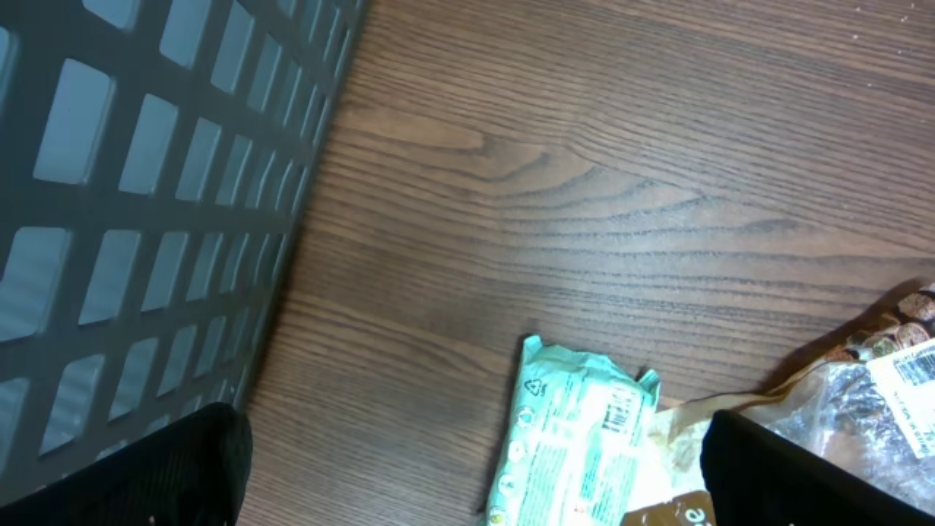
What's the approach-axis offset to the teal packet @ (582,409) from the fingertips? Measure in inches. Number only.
4.9

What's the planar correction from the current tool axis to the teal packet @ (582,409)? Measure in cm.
right by 6.2, down by 11.2

